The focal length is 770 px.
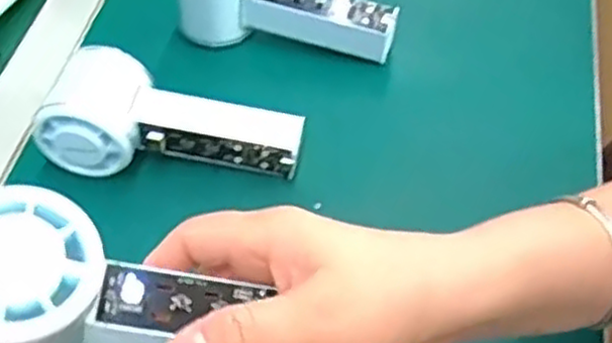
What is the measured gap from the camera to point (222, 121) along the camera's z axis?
44.2 centimetres

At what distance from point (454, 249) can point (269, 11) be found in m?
0.259

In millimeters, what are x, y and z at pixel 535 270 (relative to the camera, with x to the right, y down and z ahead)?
(85, 37, 287)

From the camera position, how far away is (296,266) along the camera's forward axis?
28.1 cm

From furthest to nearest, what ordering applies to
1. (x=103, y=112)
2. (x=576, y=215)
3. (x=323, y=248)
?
(x=103, y=112)
(x=576, y=215)
(x=323, y=248)

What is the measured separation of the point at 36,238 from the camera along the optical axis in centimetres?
26.3

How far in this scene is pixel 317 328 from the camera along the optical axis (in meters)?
0.261

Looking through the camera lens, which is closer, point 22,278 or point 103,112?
point 22,278

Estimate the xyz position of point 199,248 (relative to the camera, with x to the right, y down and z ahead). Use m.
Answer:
(-0.042, 0.031, 0.301)

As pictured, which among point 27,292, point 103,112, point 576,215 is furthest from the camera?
point 103,112

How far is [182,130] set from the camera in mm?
437

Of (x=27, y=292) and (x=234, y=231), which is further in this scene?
(x=234, y=231)

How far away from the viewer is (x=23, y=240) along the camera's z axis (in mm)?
261

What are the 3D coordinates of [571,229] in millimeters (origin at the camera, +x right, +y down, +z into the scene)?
(107, 23, 310)

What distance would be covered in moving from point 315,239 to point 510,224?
83 mm

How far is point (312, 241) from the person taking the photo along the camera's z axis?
0.931ft

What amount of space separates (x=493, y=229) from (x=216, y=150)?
19.0cm

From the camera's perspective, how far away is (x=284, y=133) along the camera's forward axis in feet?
1.445

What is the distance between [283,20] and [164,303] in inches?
10.47

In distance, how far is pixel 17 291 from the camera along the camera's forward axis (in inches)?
9.99

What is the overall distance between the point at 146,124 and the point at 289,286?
19.1cm

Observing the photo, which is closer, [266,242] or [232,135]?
[266,242]
